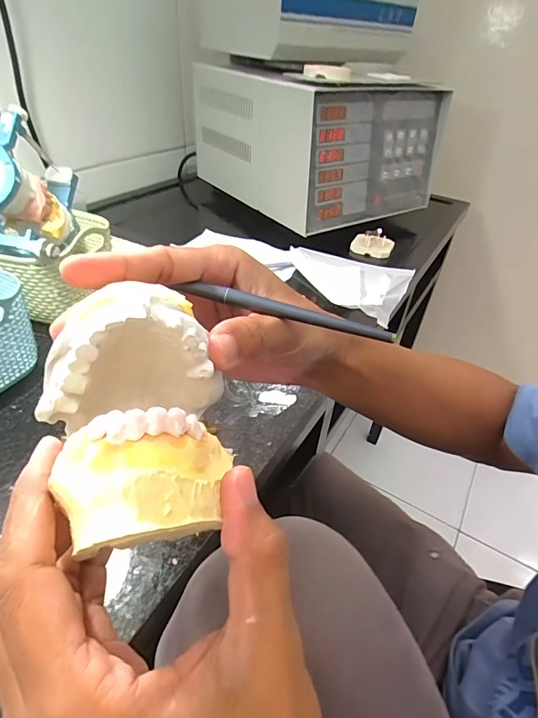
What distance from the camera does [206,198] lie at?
0.880m

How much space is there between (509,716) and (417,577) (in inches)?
8.49

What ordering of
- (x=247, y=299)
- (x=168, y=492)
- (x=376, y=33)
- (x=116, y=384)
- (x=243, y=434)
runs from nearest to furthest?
(x=168, y=492), (x=116, y=384), (x=247, y=299), (x=243, y=434), (x=376, y=33)

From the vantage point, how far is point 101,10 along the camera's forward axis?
90.4cm

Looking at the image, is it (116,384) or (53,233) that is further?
(53,233)

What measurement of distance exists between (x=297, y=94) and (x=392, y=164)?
233 millimetres

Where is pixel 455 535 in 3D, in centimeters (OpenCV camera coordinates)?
(51.2, 48.5, 108.7)

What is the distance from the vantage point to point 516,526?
1032 mm

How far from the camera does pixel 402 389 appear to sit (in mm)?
302

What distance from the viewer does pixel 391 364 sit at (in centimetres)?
29.4

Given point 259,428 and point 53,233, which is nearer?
point 259,428

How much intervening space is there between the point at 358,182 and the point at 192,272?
1.837 ft

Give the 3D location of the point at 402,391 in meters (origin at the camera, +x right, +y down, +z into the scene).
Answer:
(0.102, 0.025, 0.303)

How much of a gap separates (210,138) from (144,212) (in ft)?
0.631

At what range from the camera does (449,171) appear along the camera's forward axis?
1.011 meters

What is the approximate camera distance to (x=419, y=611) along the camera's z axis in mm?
453

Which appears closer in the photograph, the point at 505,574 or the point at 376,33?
the point at 376,33

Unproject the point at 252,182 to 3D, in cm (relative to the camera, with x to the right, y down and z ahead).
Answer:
(-2.9, -31.0, 69.6)

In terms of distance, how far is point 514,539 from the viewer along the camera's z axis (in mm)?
1033

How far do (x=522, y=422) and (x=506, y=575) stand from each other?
0.970m

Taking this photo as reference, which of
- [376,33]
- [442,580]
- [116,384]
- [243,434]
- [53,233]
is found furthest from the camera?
[376,33]

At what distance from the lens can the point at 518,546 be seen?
103.1 cm

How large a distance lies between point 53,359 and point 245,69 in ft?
2.542
